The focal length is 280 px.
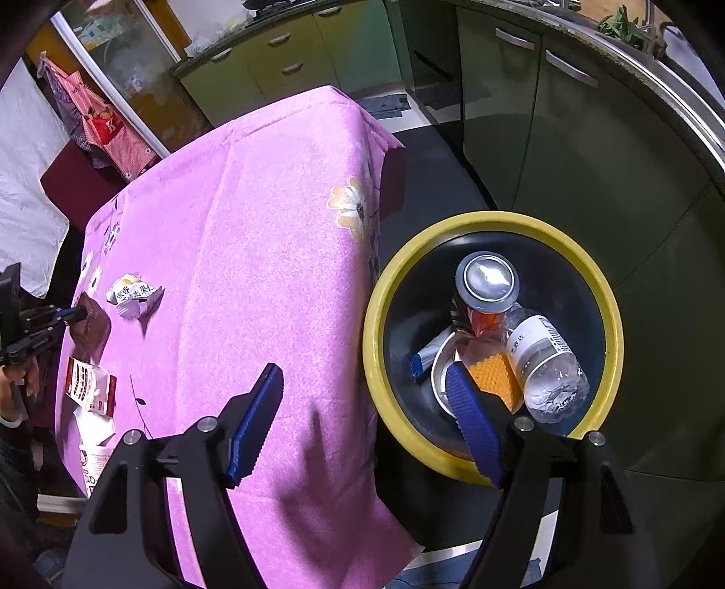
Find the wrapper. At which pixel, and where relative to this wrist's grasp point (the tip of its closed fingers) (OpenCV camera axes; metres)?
(133, 299), offset (-0.224, -0.036, 0.080)

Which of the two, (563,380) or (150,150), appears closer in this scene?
(563,380)

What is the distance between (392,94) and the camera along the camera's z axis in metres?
1.478

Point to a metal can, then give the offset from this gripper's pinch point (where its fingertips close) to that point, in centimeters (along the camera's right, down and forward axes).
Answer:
(487, 283), offset (11.4, -5.0, 10.4)

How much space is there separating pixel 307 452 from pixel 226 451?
100 mm

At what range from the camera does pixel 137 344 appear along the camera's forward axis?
22.7 cm

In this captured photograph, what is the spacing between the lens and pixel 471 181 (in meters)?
1.049

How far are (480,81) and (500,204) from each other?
439mm

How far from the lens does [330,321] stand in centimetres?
18.3

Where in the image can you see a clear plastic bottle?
(546, 358)

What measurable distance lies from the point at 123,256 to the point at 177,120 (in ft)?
4.605

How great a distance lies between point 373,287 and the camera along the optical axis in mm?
253

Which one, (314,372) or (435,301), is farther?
(435,301)

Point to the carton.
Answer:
(88, 385)

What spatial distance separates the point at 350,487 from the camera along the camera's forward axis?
164mm

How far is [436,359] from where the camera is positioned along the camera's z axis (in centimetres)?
33.3

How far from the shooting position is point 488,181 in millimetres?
890

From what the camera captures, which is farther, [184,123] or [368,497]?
[184,123]

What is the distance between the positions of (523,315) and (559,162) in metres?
0.448

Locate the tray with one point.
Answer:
(93,326)

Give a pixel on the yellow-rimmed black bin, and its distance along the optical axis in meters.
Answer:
(394, 272), 0.233 meters

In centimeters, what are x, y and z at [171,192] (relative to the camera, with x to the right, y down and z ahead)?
(-26.9, -15.2, 31.1)

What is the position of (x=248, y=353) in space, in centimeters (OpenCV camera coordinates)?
(-8.1, 3.9, 18.8)
